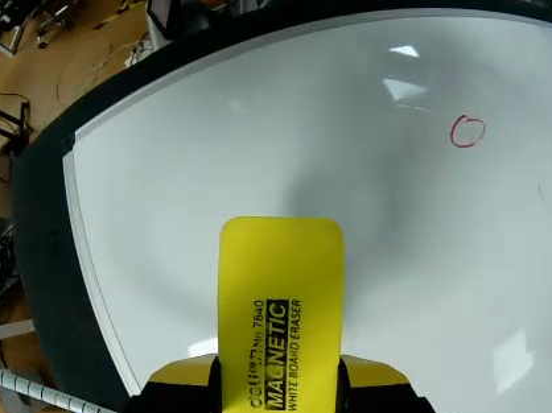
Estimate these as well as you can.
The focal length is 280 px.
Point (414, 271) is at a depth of 191 millimeters.
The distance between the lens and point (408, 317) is 185 millimeters.
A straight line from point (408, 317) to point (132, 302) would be 228 millimeters long.
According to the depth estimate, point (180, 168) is 222 millimeters from the camera.
